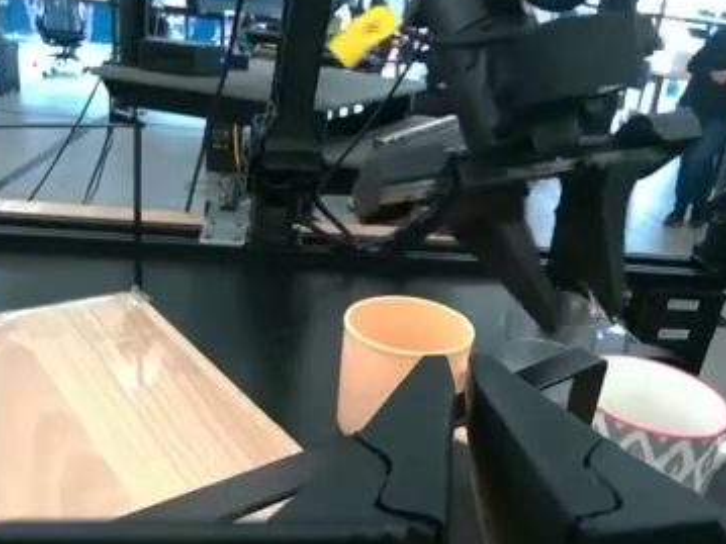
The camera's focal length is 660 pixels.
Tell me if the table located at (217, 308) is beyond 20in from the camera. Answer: yes
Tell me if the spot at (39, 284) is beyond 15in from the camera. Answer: yes
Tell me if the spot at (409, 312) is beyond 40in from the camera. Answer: no
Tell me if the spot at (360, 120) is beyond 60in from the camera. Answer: no
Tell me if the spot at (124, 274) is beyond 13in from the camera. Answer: yes
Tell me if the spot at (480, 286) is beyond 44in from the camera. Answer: no
